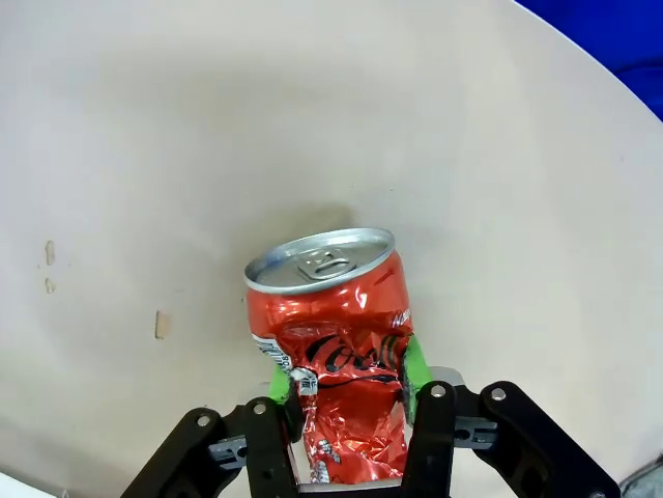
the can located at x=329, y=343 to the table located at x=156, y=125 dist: 4 inches
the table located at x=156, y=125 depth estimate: 5 inches
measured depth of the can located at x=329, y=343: 5 inches
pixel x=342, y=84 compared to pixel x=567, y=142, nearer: Pixel x=342, y=84
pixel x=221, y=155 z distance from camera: 5 inches
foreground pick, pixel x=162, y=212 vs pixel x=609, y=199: Pixel x=162, y=212
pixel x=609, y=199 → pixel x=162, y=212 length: 9 inches
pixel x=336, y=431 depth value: 5 inches
